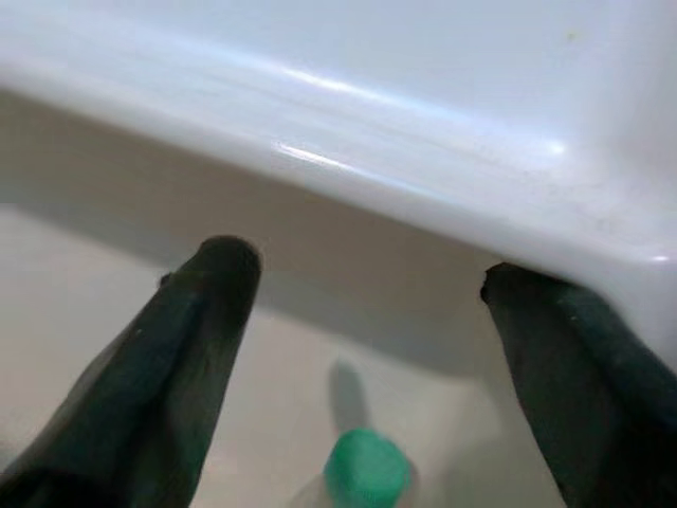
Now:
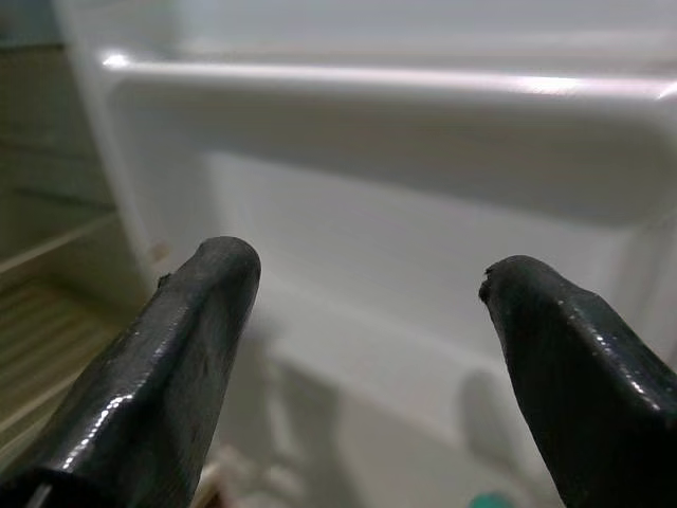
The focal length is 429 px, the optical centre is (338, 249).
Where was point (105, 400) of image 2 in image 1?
on the gripper
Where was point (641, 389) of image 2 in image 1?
on the gripper
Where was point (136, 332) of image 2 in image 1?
on the gripper
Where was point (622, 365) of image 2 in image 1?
on the gripper
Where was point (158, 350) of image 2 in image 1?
on the gripper
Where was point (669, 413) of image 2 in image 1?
on the gripper
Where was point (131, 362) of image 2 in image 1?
on the gripper
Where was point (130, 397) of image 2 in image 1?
on the gripper
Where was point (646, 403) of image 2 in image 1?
on the gripper
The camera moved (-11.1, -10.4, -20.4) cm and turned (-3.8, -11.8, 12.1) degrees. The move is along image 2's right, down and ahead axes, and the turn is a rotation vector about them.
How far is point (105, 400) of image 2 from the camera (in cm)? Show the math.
In image 1: it moves with the camera, so can't triangulate
Depth ≈ 5.5 cm
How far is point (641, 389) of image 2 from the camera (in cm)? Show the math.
In image 1: it moves with the camera, so can't triangulate
Depth ≈ 5.8 cm
